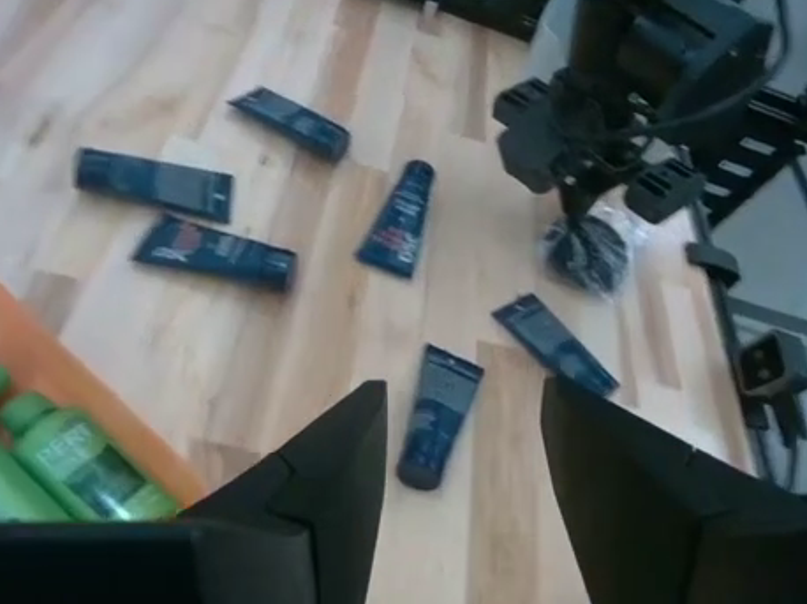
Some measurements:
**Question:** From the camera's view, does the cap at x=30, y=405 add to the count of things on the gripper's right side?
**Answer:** no

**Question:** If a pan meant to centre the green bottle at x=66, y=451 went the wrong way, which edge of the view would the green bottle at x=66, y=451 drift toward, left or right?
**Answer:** left

